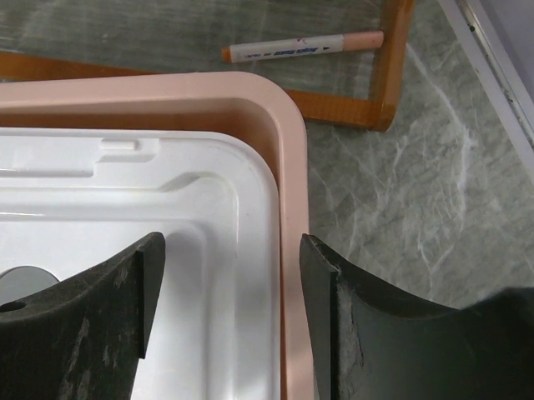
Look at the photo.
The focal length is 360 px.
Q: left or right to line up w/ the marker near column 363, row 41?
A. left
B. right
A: B. right
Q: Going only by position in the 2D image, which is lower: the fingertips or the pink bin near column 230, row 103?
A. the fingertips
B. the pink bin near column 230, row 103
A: A. the fingertips
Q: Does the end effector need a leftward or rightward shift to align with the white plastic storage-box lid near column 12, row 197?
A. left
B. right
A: A. left
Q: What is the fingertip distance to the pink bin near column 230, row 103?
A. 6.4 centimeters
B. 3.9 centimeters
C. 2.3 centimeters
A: A. 6.4 centimeters
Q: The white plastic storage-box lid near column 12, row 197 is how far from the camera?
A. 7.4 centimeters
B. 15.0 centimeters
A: B. 15.0 centimeters
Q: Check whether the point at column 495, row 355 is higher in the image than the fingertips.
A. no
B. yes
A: A. no
